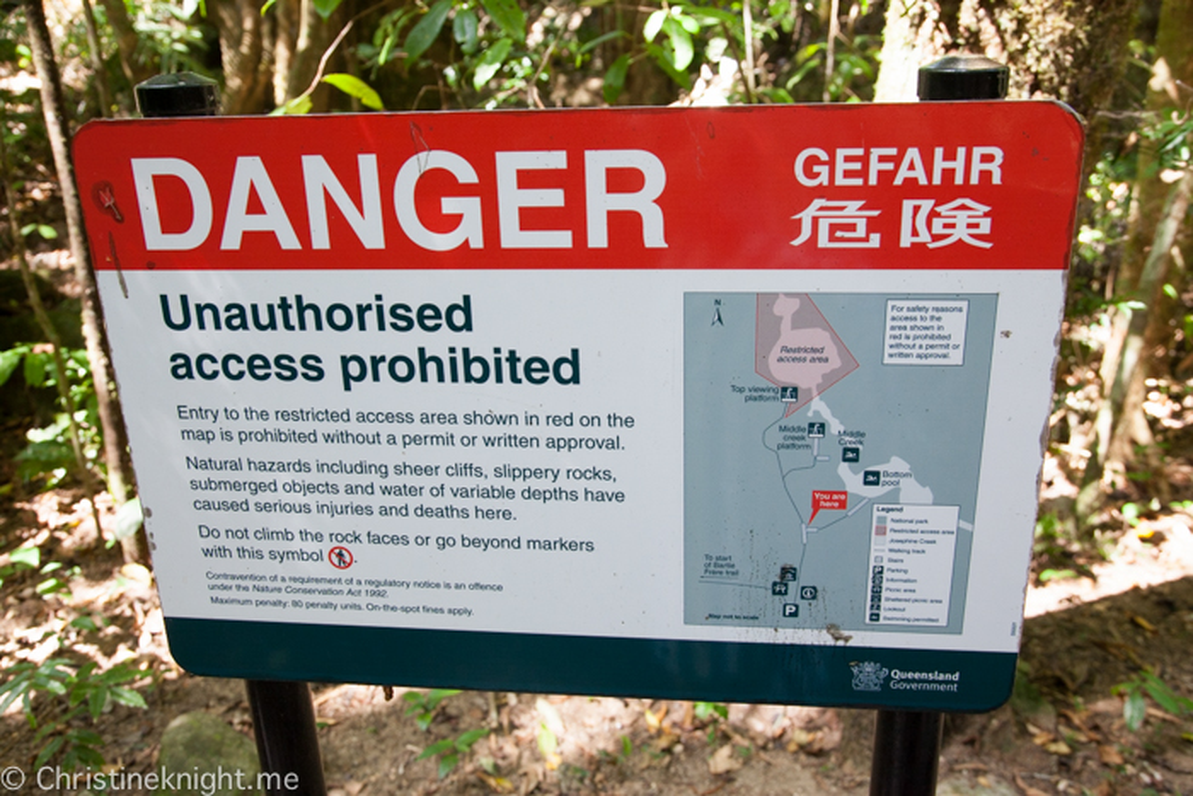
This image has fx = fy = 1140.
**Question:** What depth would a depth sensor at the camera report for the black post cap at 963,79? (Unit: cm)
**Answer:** Estimated at 94.3 centimeters.

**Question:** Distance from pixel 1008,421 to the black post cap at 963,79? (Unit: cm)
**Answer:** Just about 29.1 centimeters.

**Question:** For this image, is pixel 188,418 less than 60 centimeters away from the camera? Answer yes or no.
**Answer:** no

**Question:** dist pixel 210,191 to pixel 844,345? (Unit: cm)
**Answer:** They're about 57.3 centimeters apart.

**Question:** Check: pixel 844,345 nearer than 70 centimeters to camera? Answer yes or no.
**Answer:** no

